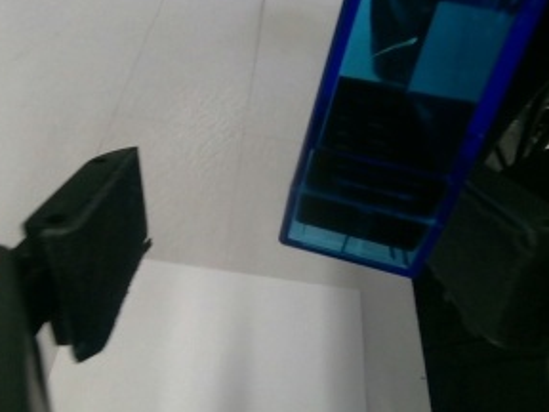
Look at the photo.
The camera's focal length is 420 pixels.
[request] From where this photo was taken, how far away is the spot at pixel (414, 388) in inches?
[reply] 8.2 inches
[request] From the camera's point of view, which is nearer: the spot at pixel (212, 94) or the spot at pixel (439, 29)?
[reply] the spot at pixel (439, 29)
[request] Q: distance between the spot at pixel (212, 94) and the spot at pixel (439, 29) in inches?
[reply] 9.7 inches
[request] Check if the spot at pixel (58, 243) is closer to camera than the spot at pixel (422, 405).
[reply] yes
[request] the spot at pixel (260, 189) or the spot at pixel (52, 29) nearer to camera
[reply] the spot at pixel (260, 189)
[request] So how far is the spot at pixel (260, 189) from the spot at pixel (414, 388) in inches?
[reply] 5.6 inches
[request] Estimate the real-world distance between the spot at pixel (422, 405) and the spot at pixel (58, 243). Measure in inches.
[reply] 7.8 inches
